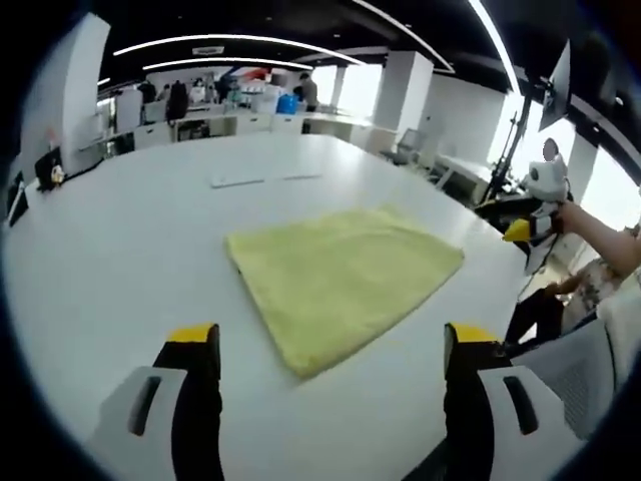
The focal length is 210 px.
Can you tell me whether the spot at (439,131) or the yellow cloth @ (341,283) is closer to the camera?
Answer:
yellow cloth @ (341,283)
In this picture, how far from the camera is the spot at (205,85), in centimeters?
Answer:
368
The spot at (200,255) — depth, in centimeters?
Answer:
26
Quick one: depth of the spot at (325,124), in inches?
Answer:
112
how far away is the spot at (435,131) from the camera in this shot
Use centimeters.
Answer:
386
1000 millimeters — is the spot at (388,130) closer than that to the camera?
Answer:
nope
